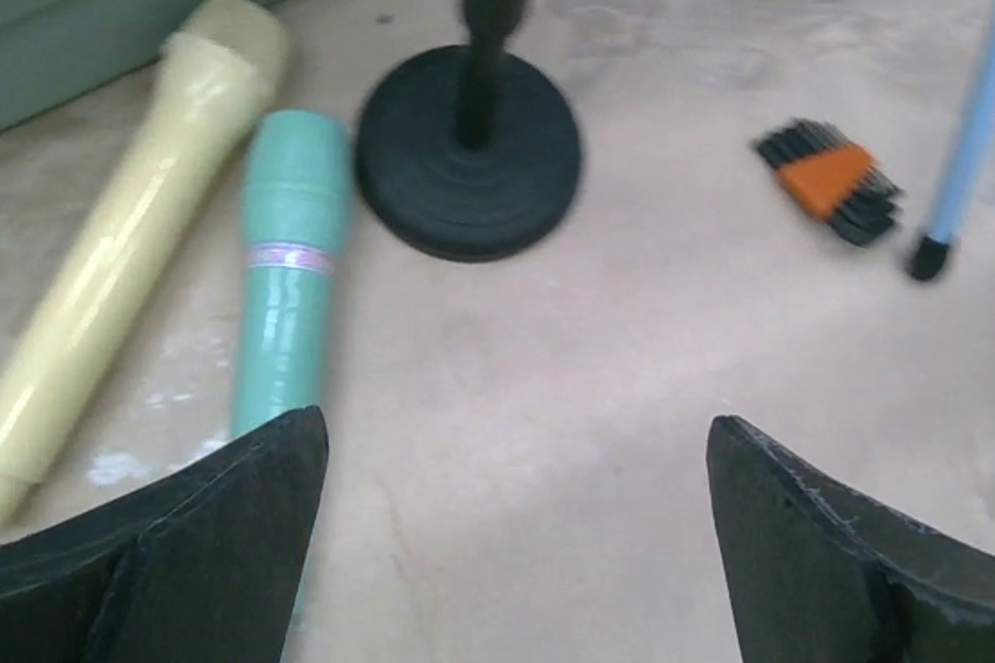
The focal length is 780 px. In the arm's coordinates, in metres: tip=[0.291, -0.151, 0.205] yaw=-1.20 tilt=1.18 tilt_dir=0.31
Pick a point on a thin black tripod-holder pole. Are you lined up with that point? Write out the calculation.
Thin black tripod-holder pole: at (467, 146)
Spot straight below the gripper: (465, 505)
Error right in the picture ≈ -0.007 m
Error up in the picture ≈ 0.155 m
Picture right, in the arm's axes = (cos(yaw), sin(yaw)) = (cos(-1.20), sin(-1.20)) = (0.362, -0.932)
Picture up, in the arm's axes = (-sin(yaw), cos(yaw)) = (0.932, 0.362)
Move = error right × picture right + error up × picture up = -0.007 × (0.362, -0.932) + 0.155 × (0.932, 0.362) = (0.142, 0.063) m
Target = tip + move = (0.291, -0.151) + (0.142, 0.063) = (0.433, -0.088) m
Distance to move = √(0.142² + 0.063²) = 0.155 m
Lined up (within 0.02 m)? 0.155 ≥ 0.02, so no
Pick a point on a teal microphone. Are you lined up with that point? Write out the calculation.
Teal microphone: at (299, 187)
Spot straight below the gripper: (465, 505)
Error right in the picture ≈ -0.075 m
Error up in the picture ≈ 0.119 m
Picture right, in the arm's axes = (cos(yaw), sin(yaw)) = (cos(-1.20), sin(-1.20)) = (0.362, -0.932)
Picture up, in the arm's axes = (-sin(yaw), cos(yaw)) = (0.932, 0.362)
Move = error right × picture right + error up × picture up = -0.075 × (0.362, -0.932) + 0.119 × (0.932, 0.362) = (0.084, 0.113) m
Target = tip + move = (0.291, -0.151) + (0.084, 0.113) = (0.375, -0.038) m
Distance to move = √(0.084² + 0.113²) = 0.141 m
Lined up (within 0.02 m)? 0.141 ≥ 0.02, so no
